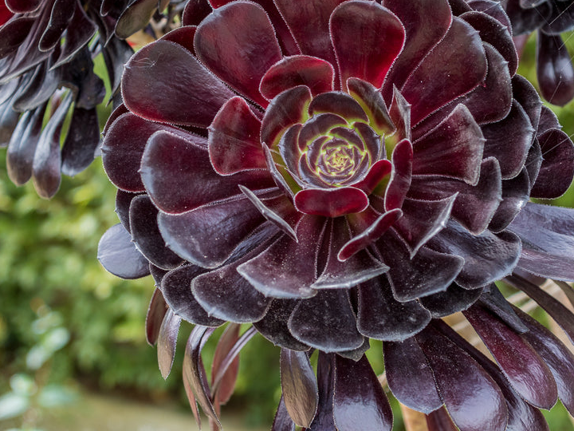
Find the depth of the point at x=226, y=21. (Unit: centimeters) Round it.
Roughly 33 centimeters

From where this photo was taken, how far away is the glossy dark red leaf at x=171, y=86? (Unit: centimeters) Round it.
Roughly 34 centimeters

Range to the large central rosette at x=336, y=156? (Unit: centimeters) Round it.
Roughly 35 centimeters

